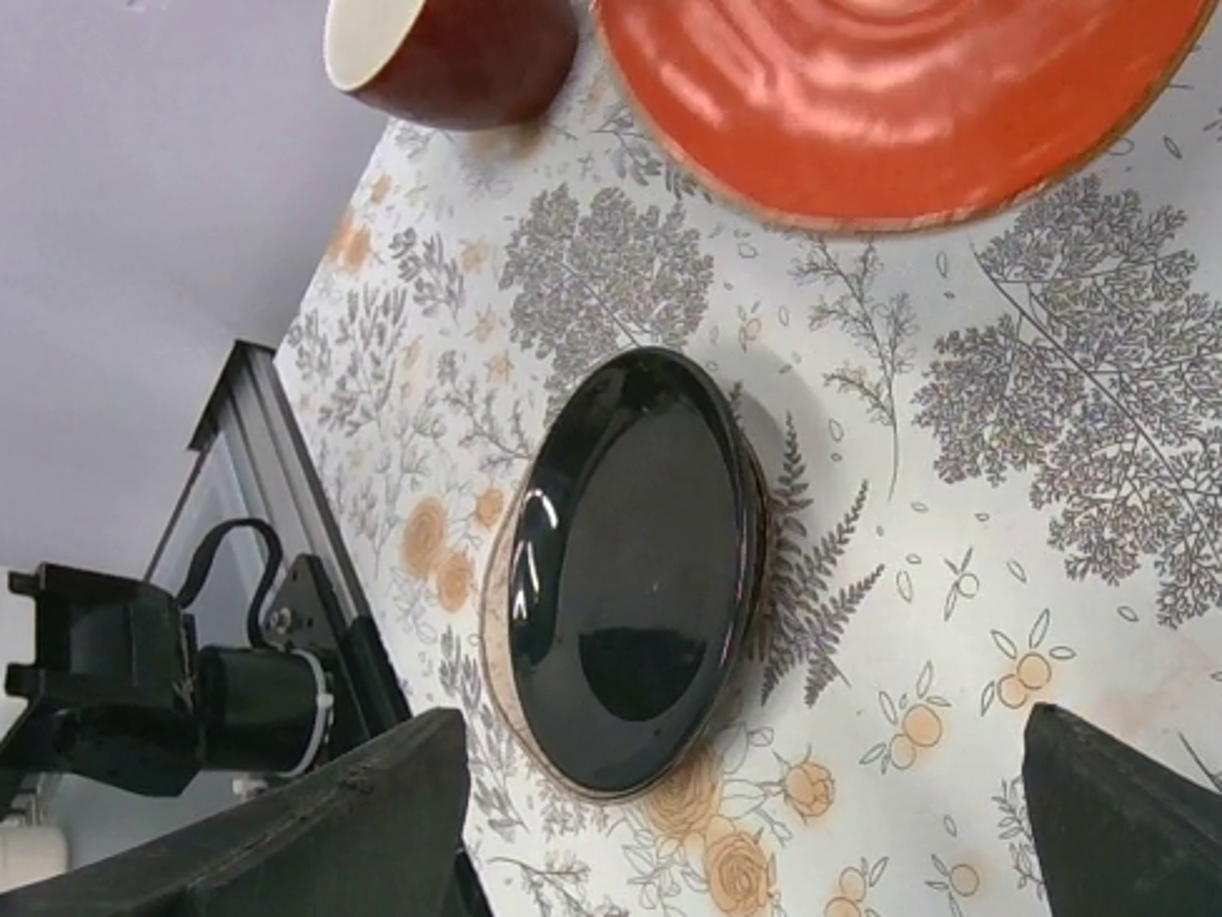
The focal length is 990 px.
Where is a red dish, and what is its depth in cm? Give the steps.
Position in the image: (822, 106)
Opposite edges: (639, 110), (1140, 110)
Apparent size = 1140 − 639 = 501 px
Actual size ≈ 9.1 cm
Depth = focal length × actual size / apparent size = 990 × 9.1 / 501 = 18.0 cm
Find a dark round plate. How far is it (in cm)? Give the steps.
Position in the image: (639, 529)
Opposite edges: (588, 793), (676, 353)
Apparent size = √((676 − 588)² + (793 − 353)²) = 449 px
Actual size ≈ 14.8 cm
Depth = focal length × actual size / apparent size = 990 × 14.8 / 449 = 32.6 cm
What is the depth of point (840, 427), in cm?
31.4
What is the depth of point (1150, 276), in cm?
25.3
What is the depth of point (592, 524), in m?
0.363
